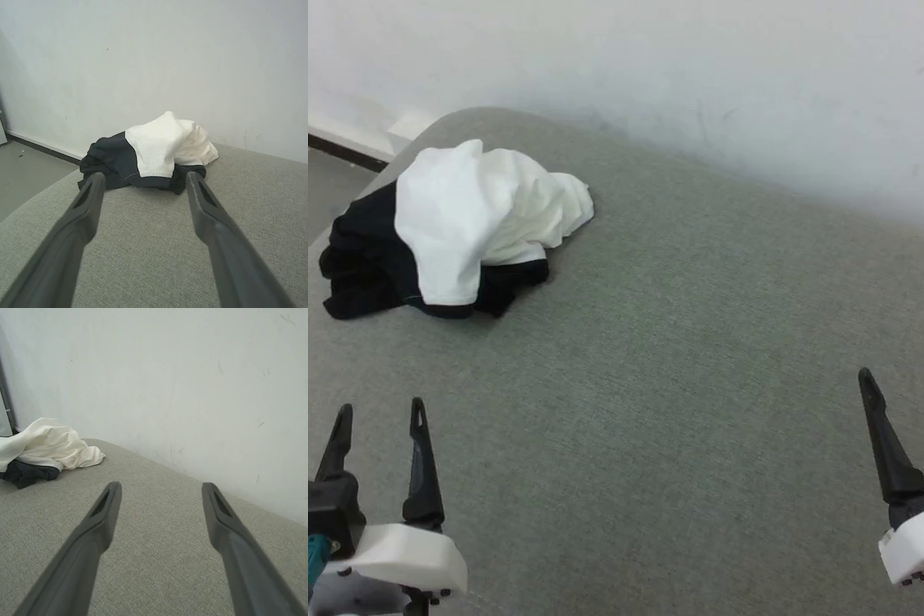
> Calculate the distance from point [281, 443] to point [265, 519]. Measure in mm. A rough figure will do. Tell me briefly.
Estimated: 174 millimetres.
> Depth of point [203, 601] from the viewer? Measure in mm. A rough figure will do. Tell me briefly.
219 millimetres, roughly.
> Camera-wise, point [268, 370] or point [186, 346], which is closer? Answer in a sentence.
Point [268, 370] is the nearer one.
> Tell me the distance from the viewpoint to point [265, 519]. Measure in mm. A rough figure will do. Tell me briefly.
About 358 millimetres.
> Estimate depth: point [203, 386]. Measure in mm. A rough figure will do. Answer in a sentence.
I'd say 511 millimetres.
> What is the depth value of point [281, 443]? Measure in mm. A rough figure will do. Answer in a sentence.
Point [281, 443] sits about 431 millimetres away.
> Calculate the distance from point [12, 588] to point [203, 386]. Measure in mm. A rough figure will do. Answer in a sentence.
It comes to 508 millimetres.
